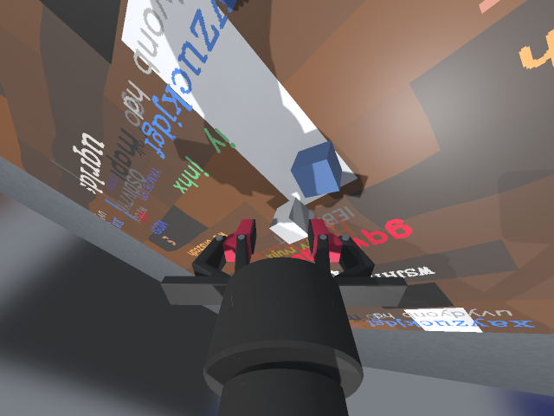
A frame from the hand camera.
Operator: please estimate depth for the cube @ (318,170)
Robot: Estimated at 12.3 cm.
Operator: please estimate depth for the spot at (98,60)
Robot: Estimated at 14.1 cm.
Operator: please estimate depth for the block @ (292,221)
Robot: Estimated at 16.1 cm.
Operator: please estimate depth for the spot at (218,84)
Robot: Estimated at 12.9 cm.
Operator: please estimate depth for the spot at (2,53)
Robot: Estimated at 16.0 cm.
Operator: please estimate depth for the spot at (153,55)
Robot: Estimated at 12.8 cm.
